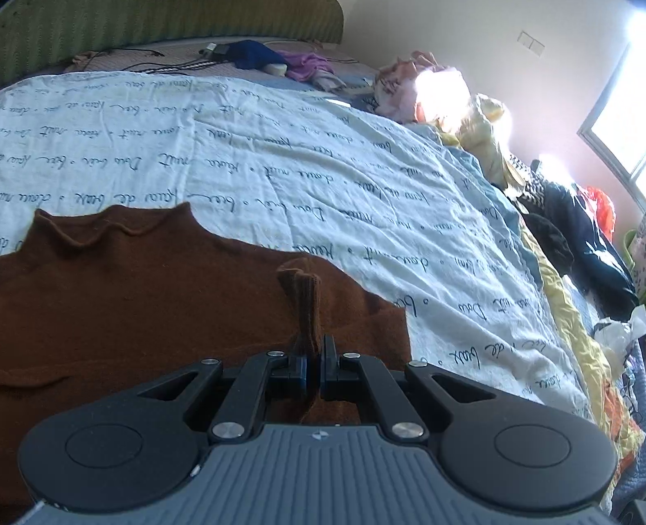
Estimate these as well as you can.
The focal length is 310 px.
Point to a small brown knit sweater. column 131, row 291
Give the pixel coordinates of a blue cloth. column 254, row 52
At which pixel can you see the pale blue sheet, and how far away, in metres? column 257, row 159, 0.384 metres
